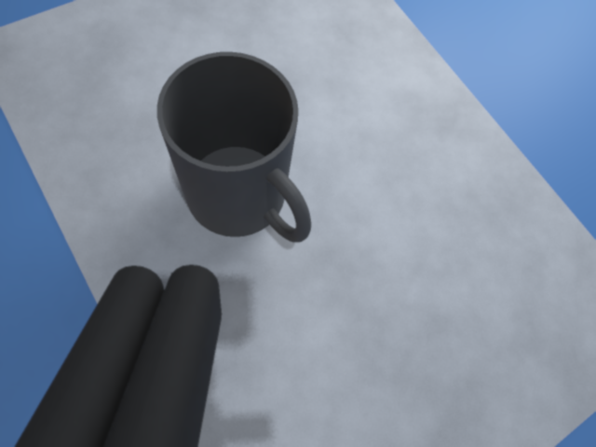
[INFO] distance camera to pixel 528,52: 438 millimetres.
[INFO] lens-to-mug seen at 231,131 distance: 345 millimetres.
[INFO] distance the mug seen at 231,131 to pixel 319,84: 106 millimetres.
